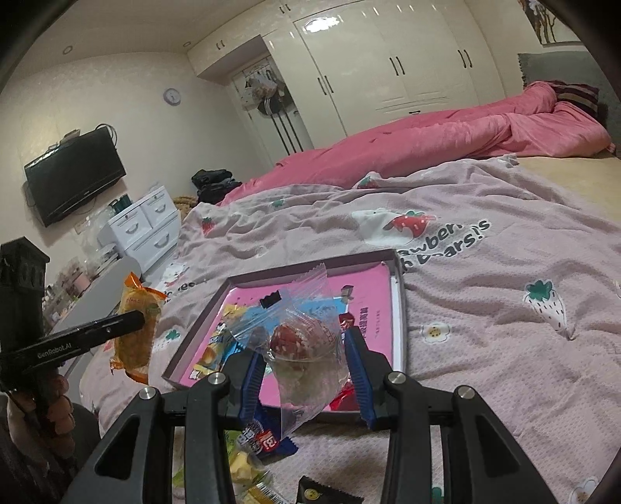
Tell me the distance from the viewpoint to point x=161, y=431. The camera is 5.4 centimetres from point x=161, y=431.
Estimate how far from the lens point x=476, y=347 is. Looks like 17.9 centimetres.
Not the pixel distance, the real one: how far is point x=476, y=347 from point x=429, y=358? I get 5.0 centimetres.
What's the camera depth reading for point x=429, y=358? Its depth is about 19.8 centimetres.
